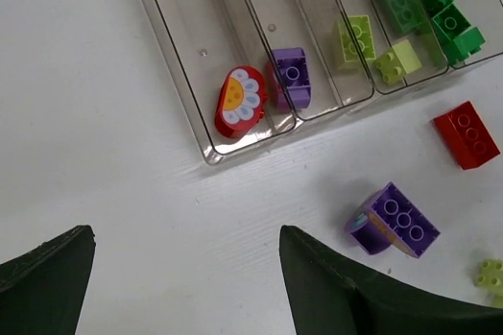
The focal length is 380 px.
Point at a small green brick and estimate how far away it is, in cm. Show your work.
Pixel: (399, 61)
Opposite edges: (389, 49), (405, 76)
Span in the image = sqrt((405 - 389)^2 + (76 - 49)^2) = 31 px
Real span: about 3.2 cm
Depth = focal length * real span / span in the image = 380 * 3.2 / 31 = 39.2 cm
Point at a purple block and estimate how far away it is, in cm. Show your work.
Pixel: (389, 218)
Opposite edges: (365, 203), (418, 256)
Span in the image = sqrt((418 - 365)^2 + (256 - 203)^2) = 75 px
Real span: about 6.4 cm
Depth = focal length * real span / span in the image = 380 * 6.4 / 75 = 32.4 cm
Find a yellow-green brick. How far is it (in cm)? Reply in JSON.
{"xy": [361, 23], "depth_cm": 38.2}
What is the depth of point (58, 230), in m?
0.354
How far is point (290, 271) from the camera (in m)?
0.132
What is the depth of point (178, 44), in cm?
38.3
